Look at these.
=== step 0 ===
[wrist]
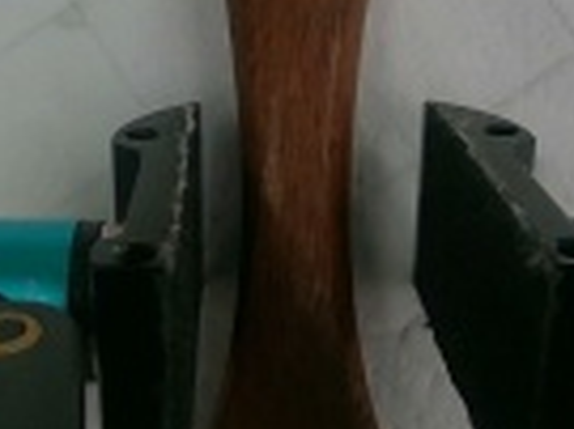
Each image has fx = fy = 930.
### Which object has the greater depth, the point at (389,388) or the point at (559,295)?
point at (389,388)

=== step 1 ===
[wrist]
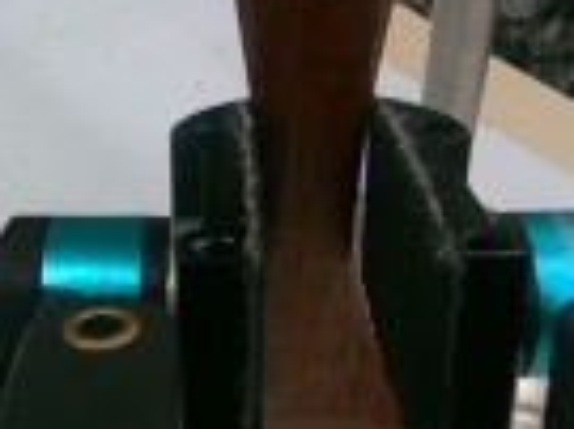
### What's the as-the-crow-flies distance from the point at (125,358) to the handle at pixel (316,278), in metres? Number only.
0.048

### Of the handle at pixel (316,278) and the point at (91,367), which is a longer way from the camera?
handle at pixel (316,278)

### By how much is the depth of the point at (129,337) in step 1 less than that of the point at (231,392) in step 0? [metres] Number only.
0.023

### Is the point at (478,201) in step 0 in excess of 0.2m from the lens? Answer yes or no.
No.

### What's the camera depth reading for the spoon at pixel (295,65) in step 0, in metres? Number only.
0.088

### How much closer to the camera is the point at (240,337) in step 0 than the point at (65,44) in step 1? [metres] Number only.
0.424

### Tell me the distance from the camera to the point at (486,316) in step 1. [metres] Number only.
0.076

